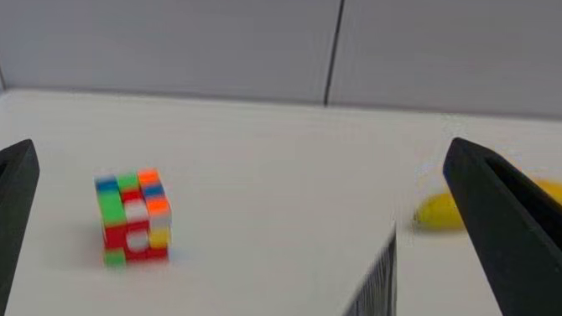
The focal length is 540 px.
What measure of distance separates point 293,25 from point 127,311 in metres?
0.353

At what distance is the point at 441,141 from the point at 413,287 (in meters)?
0.218

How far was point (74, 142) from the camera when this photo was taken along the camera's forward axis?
0.574m

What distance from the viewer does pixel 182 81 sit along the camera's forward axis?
64.7 centimetres

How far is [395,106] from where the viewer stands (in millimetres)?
672

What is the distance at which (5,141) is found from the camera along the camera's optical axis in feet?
1.854

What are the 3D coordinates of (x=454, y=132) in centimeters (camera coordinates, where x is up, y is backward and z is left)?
(2.8, -64.6, -19.3)

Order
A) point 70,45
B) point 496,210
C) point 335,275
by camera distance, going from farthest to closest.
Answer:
point 70,45 → point 335,275 → point 496,210

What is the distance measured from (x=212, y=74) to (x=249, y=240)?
0.237 meters

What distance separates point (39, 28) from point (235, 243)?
1.138ft

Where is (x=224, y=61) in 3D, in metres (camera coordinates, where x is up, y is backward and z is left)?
(0.112, -0.631, 0.068)

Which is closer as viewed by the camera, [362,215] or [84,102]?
[362,215]

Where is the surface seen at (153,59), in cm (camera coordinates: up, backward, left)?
(11.6, -62.6, 15.1)

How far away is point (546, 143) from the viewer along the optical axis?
0.645 meters

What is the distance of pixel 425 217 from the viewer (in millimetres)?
508

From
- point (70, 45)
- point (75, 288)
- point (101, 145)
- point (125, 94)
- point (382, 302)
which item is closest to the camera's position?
point (382, 302)

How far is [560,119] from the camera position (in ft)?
2.244

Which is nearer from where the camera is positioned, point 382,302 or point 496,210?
point 496,210

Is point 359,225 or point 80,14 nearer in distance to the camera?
point 359,225

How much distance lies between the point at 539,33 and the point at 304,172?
0.289 metres

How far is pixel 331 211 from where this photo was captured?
1.735 ft

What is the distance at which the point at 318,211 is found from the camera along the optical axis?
0.527 metres

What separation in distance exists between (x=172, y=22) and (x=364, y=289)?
1.266 feet
